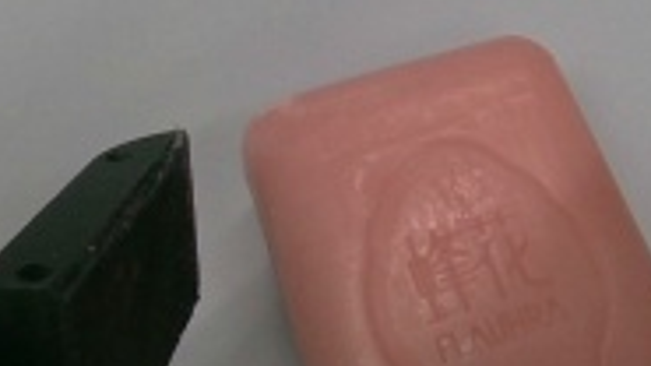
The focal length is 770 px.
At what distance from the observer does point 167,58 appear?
15.2 cm

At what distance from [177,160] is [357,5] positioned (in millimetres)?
72

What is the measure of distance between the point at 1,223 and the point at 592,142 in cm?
10.3

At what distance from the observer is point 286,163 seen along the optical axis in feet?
0.374

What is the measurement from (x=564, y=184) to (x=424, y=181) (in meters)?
0.021

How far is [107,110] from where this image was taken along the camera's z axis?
5.86 inches

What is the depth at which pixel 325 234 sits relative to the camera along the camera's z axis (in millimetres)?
109

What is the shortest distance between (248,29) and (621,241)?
0.276 feet

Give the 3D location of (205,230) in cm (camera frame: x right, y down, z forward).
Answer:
(-2.1, 0.8, 13.9)

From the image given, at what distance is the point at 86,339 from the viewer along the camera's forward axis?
0.234 ft

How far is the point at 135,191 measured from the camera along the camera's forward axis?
85 millimetres

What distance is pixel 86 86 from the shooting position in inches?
5.95

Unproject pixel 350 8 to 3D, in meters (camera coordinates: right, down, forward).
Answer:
(0.005, -0.036, 0.154)

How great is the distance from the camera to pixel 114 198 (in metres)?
0.082

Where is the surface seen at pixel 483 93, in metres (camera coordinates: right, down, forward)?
(0.024, -0.014, 0.115)

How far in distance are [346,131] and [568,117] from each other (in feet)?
0.111

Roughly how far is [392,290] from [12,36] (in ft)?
0.322

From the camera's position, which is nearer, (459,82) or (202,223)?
(459,82)

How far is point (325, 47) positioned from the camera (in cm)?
15.2

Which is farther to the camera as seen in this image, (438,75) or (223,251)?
(223,251)
